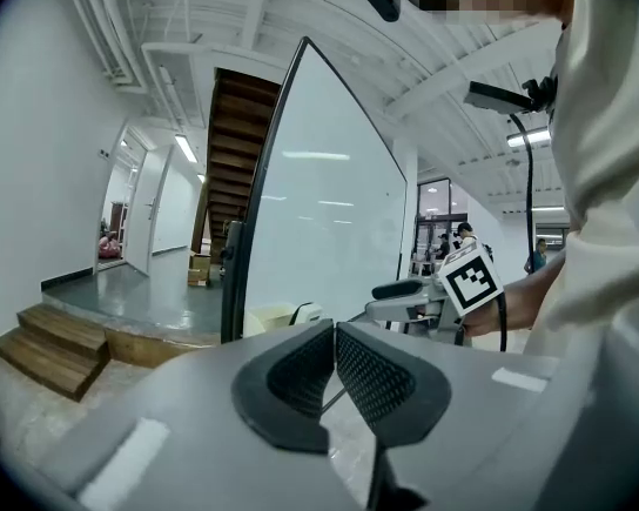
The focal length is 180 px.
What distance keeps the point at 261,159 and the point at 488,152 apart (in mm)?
3426

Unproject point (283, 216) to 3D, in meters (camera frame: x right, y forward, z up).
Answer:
(-0.080, 0.383, 0.085)

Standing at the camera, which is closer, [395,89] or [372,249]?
[372,249]

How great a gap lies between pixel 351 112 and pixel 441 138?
246.3cm

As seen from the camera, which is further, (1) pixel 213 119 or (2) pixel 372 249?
(1) pixel 213 119

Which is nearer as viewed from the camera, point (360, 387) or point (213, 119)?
point (360, 387)

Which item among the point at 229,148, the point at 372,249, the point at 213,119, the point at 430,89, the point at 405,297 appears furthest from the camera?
the point at 229,148

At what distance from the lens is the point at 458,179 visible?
8.275ft

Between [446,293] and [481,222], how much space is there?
680.8 centimetres

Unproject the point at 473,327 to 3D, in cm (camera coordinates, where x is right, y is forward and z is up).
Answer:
(21.9, 19.8, -11.1)

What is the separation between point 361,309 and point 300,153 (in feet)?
2.29

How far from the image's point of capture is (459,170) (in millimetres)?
2464

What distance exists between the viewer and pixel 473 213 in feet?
15.49

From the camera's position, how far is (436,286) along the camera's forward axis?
0.22m

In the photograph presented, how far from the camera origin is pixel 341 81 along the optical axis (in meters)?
0.44

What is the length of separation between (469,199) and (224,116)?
23.719ft

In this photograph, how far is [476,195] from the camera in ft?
9.70

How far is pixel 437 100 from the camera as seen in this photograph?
1294 millimetres

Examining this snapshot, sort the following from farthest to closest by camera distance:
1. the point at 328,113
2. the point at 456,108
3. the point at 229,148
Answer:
the point at 229,148 → the point at 456,108 → the point at 328,113

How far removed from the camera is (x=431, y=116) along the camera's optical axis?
5.165 feet

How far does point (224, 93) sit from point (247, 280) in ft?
7.87

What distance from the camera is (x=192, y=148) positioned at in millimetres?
2765

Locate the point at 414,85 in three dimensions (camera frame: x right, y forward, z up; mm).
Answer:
(963, 1199, 1758)
